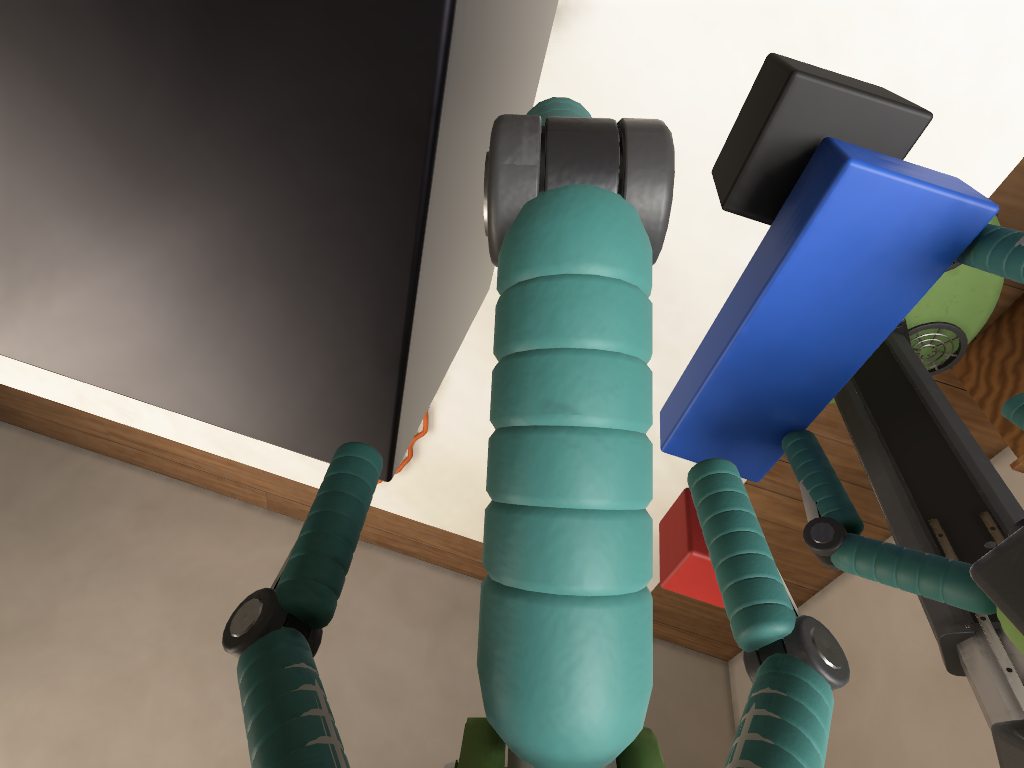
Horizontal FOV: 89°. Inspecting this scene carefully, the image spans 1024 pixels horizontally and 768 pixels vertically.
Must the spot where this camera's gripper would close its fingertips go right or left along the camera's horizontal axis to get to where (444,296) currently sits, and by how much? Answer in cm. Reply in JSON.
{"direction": "left", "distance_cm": 2.8}

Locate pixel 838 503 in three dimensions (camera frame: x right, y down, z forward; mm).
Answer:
(121, 44, 192)

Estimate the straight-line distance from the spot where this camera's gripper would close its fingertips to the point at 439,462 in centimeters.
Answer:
73.8

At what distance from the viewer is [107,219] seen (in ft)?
0.432

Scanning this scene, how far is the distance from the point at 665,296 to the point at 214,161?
0.531m

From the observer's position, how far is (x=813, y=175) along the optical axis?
179mm

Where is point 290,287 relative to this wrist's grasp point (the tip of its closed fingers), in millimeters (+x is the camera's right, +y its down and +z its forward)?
(-64, -25, 2)

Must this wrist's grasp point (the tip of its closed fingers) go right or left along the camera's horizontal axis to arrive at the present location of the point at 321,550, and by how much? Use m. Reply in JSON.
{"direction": "left", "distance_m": 0.051}

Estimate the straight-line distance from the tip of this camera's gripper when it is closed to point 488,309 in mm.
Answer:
525

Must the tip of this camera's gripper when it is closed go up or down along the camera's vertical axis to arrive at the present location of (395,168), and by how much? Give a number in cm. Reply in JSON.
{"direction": "up", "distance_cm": 4.5}

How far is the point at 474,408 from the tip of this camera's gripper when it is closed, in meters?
0.629

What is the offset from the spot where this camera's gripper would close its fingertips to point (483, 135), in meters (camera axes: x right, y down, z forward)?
(-0.015, -0.069, 0.013)

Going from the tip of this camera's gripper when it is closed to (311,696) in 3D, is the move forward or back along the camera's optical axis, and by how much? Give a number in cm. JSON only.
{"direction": "back", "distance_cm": 3.7}

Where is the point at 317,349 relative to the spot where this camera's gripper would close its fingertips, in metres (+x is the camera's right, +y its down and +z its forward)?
(-0.061, -0.010, 0.013)

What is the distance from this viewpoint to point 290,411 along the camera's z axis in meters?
0.163

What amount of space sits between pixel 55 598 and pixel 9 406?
39.07 inches

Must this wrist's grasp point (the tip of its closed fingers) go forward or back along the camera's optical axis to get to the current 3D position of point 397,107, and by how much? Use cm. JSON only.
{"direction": "back", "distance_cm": 3.0}

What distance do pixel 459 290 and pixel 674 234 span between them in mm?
420

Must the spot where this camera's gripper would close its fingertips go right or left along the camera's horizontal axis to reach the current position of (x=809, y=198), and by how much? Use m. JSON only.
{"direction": "right", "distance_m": 0.094}

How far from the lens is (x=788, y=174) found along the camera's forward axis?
0.192 m
